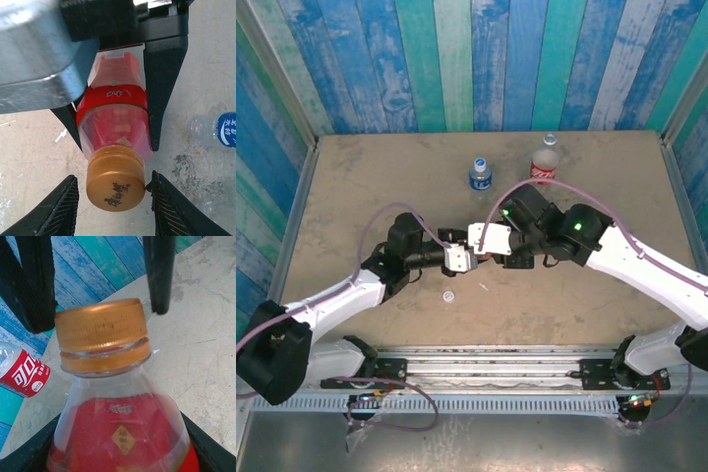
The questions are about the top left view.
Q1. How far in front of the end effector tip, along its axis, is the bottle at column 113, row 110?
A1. Something like 4.1 cm.

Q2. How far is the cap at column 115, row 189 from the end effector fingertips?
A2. approx 0.4 cm

